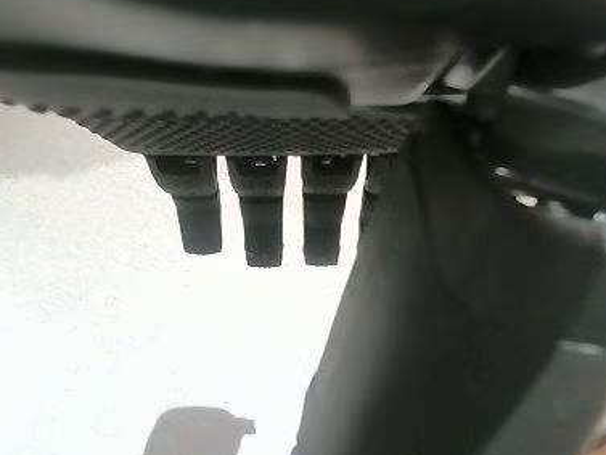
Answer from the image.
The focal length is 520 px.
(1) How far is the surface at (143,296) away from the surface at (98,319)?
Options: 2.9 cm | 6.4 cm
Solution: 6.4 cm
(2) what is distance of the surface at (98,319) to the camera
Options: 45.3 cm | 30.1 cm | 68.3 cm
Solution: 68.3 cm
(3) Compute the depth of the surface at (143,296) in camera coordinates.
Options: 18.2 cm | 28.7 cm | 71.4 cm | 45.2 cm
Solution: 71.4 cm
